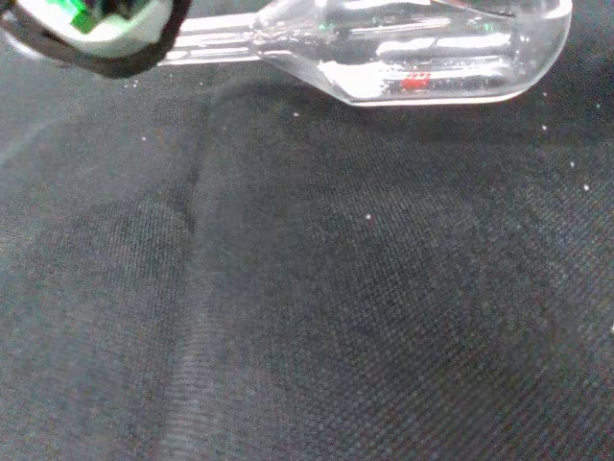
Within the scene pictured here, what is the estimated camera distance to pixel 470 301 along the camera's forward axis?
0.482 ft

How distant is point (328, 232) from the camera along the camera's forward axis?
0.17 metres

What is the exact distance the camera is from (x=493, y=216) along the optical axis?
161mm

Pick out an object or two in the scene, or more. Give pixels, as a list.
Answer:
- black cloth [307,307]
- weighing funnel [412,48]

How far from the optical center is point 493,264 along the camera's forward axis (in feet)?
0.50

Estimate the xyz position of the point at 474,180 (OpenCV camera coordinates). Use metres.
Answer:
(0.047, -0.015, 0.169)

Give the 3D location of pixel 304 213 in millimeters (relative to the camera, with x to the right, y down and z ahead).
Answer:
(-2, -5, 176)

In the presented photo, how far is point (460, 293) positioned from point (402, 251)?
20mm

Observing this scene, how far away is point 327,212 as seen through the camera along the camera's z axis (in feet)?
0.57

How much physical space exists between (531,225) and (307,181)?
0.07m

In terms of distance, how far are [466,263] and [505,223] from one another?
1.7 cm

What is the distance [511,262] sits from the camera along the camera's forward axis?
0.15 meters

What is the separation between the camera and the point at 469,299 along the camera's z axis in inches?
5.80

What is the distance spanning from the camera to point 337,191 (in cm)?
17.8
